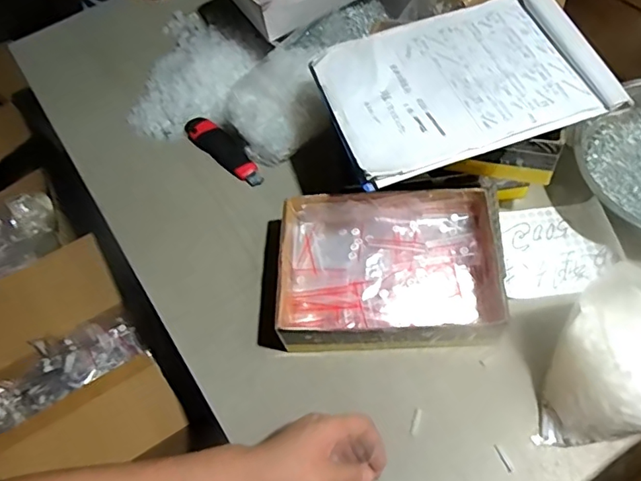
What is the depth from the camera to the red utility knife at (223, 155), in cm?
76.2
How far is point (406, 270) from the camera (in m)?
0.585
